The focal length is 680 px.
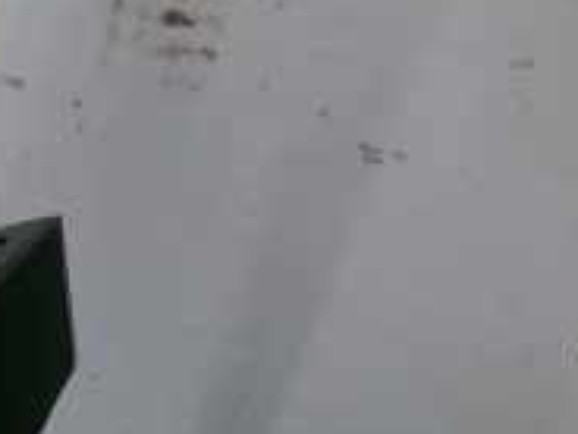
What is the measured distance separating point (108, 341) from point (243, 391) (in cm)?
5.1

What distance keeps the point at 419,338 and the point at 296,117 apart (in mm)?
87

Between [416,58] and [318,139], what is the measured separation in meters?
0.042

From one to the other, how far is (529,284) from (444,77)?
0.252 feet

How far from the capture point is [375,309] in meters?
0.238

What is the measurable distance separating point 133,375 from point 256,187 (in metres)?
0.080

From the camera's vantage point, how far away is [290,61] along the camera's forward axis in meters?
0.233

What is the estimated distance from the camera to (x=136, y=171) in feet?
0.775

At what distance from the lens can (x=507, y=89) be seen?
23.3cm

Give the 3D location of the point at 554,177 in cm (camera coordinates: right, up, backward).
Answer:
(9.0, 1.3, -23.4)

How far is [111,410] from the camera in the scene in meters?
0.241

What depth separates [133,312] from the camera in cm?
23.9

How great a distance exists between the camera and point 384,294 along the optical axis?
0.779 feet

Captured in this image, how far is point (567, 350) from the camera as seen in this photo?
23.7 cm

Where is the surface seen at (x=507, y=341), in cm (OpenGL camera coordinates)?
(7.6, -4.3, -23.8)

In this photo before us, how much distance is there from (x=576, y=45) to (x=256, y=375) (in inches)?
6.16

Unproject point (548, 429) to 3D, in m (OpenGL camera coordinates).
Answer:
(0.091, -0.075, -0.239)

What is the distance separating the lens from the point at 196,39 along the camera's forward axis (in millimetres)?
233
